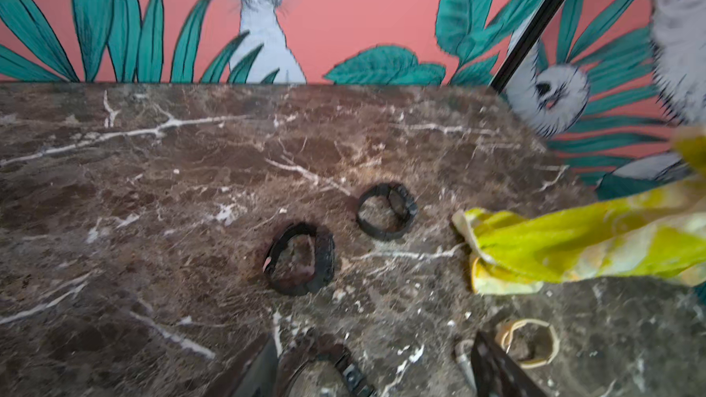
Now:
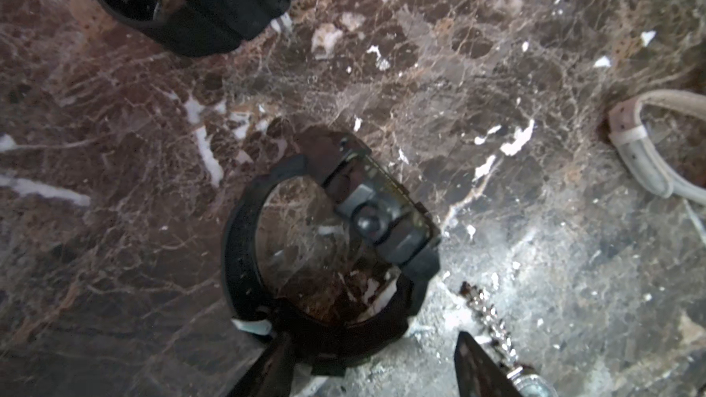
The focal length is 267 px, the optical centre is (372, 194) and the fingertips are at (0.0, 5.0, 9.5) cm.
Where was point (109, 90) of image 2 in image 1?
[243, 302]
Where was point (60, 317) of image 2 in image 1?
out of view
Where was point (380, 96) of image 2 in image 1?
[358, 324]
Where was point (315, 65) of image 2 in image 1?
[332, 305]
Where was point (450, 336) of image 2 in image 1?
out of view
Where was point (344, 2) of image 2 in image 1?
[348, 281]
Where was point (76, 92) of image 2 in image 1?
[228, 301]
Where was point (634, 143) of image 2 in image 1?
[462, 363]
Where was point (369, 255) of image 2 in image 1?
out of view
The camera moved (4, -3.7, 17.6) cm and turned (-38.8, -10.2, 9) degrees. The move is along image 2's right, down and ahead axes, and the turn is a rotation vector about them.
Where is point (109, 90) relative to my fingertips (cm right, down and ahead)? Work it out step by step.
Match in image 1: (243, 302)
Lens distortion: small
Without the rotation = (243, 302) rotated by (38.8, 10.2, -9) degrees = (306, 127)
Shift in x = 306 - 109 = 197 px
Pixels from centre = 306 - 372 = -66 px
Depth = (focal length × move right - pixels from centre × move ahead) / shift = (267 × 4 - (-66) × 17.6) / 197 = (1068 - (-1161.6)) / 197 = 2229.6 / 197 = 11.3 cm
Right of the camera ≈ -11.1 cm
Down from the camera ≈ -4.1 cm
Offset = (right, down, depth) - fingertips = (-11.1, -4.1, 11.3) - (0.0, 5.0, 9.5) = (-11.1, -9.1, 1.8) cm
Is that point where the fingertips would close? no
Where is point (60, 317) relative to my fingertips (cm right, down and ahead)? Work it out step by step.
Match in image 1: out of view, so can't triangulate
Depth by eye ≈ 11.4 cm
Right of the camera ≈ -13.4 cm
Down from the camera ≈ 5.0 cm
Offset = (right, down, depth) - fingertips = (-13.4, 5.0, 11.4) - (0.0, 5.0, 9.5) = (-13.4, 0.0, 1.9) cm
Is that point where the fingertips would close? no
